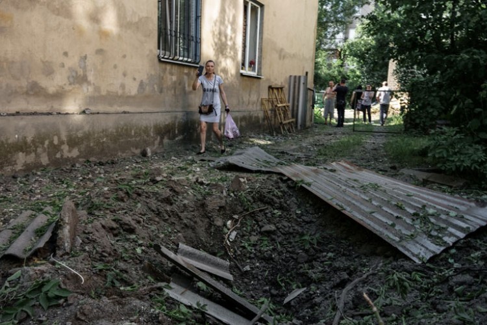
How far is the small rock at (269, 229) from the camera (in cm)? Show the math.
Edges: (260, 229), (276, 228)
Physical size ≈ 16.1 cm
Size in pixels = √((276 - 260)² + (229 - 228)²) = 16 px
Focal length ≈ 430 px
Distance from the camera = focal length · physical size / size in pixels = 430 · 16.1 / 16 = 432.7 cm
